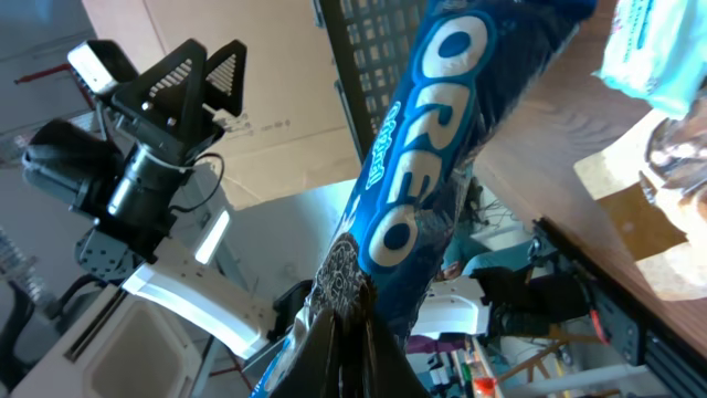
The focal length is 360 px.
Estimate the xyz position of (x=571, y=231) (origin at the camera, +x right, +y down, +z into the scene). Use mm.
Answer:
(314, 49, 505)

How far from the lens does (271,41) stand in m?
0.87

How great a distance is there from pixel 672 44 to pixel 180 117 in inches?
14.58

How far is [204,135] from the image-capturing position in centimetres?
32.6

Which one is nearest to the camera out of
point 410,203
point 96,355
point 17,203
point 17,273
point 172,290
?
point 410,203

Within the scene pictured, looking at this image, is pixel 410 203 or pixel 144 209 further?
pixel 144 209

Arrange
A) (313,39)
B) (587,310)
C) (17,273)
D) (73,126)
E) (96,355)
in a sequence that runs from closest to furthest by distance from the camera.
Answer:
(73,126), (587,310), (313,39), (96,355), (17,273)

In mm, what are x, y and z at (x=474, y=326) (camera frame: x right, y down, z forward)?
(158, 164, 454)

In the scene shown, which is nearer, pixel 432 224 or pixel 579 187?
pixel 432 224

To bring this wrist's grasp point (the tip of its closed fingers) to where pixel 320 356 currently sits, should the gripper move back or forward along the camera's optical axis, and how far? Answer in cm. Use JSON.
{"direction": "back", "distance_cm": 2.6}

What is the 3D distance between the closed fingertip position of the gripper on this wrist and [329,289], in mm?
16

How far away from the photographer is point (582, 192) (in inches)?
17.99

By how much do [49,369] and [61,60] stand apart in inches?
81.67

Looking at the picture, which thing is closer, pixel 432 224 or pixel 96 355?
pixel 432 224

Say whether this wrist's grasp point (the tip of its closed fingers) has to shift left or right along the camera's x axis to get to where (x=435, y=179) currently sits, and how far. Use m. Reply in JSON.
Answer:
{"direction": "right", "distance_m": 0.026}

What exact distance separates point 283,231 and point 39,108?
1.99m

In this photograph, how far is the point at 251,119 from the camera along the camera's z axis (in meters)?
0.95

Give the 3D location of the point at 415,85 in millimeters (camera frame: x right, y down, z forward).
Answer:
(21, -36, 115)

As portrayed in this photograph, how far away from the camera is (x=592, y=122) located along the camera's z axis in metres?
0.40

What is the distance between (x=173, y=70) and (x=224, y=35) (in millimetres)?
650

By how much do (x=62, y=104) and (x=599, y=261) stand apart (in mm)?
3307

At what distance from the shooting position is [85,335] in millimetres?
1684

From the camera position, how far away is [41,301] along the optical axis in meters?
1.86

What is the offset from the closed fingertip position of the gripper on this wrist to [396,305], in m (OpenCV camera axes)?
(0.013, -0.003, 0.010)

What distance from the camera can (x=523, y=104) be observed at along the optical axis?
1.834 ft

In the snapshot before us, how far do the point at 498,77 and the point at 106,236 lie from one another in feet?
1.28

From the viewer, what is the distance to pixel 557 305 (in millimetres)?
461
